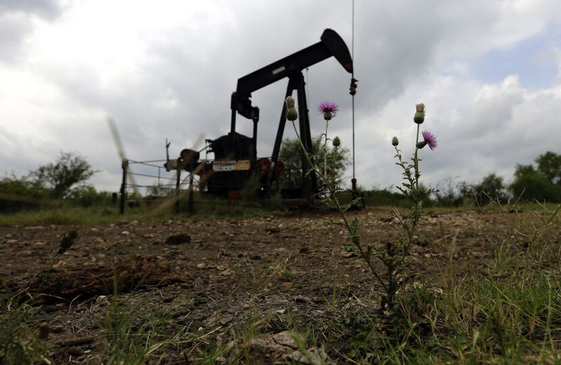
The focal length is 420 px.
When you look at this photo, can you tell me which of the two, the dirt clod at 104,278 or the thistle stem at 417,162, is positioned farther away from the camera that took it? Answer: The dirt clod.
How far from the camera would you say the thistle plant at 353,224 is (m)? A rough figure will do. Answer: About 0.67 meters.
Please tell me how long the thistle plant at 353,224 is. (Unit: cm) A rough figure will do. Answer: About 35 centimeters.
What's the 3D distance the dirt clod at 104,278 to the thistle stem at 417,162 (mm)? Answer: About 661 millimeters.
